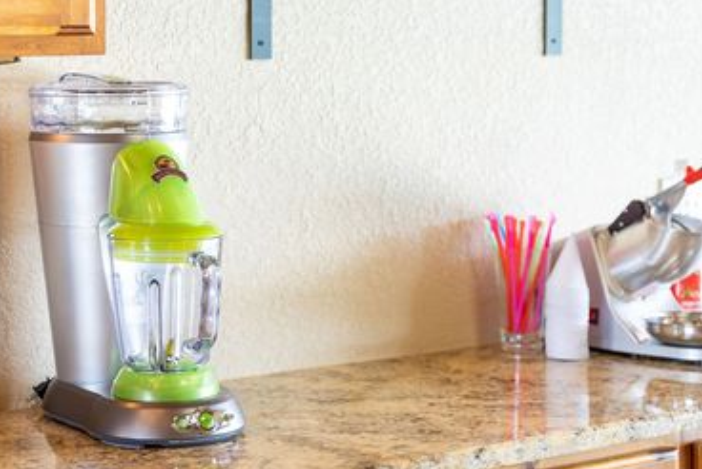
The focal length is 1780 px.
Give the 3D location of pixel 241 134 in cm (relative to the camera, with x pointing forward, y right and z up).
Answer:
(275, -17, 15)

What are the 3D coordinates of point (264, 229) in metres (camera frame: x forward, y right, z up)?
(2.80, -0.14, 0.01)

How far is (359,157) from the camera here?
290 cm

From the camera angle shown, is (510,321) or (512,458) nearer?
(512,458)

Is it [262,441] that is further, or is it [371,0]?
[371,0]

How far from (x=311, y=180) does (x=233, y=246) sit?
0.18 m

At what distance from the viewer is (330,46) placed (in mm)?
2840

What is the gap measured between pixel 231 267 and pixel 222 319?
0.27ft

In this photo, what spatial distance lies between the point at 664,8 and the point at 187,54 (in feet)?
3.43

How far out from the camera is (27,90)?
2.51 meters

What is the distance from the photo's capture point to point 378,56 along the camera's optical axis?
290 centimetres

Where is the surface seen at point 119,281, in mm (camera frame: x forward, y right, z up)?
(2357, -307, -62)

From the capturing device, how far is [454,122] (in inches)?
119

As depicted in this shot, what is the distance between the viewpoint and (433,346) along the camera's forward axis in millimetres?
3035

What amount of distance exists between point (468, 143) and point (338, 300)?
0.37 meters

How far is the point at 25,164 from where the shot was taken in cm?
254

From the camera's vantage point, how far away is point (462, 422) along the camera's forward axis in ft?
8.05

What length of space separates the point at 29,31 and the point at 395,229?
97 centimetres

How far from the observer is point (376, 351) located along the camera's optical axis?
2962 mm

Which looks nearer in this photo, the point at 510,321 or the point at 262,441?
the point at 262,441

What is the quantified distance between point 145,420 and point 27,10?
21.3 inches
